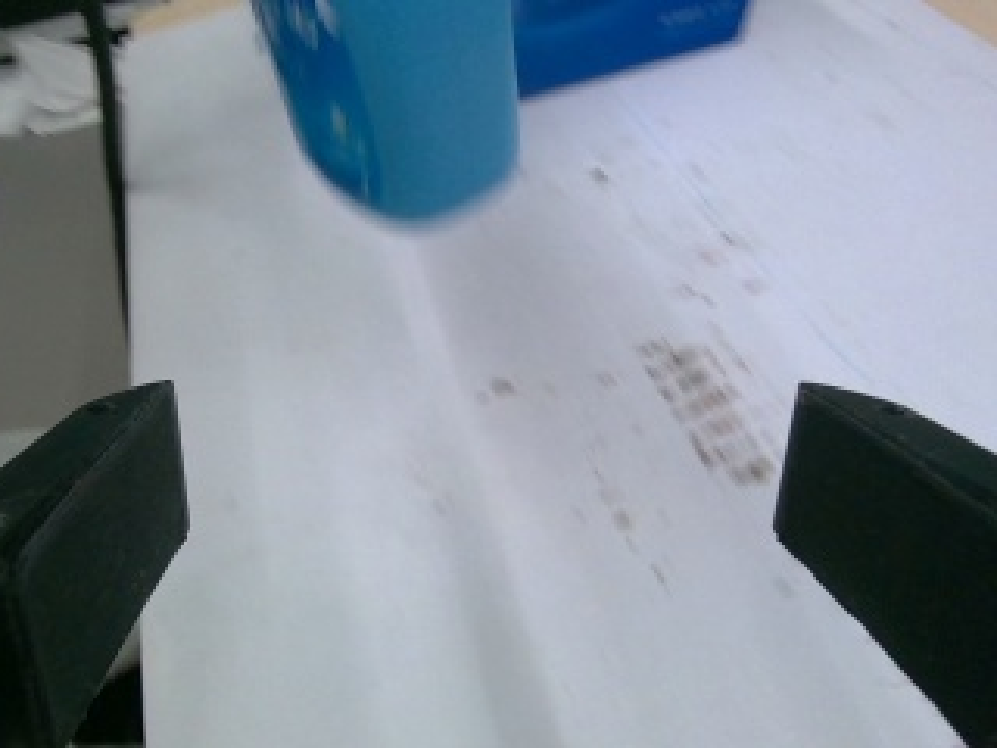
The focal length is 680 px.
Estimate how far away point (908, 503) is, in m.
0.07
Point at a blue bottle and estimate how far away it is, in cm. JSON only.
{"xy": [391, 67], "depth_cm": 11.8}
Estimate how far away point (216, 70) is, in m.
0.48
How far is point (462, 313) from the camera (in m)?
0.32
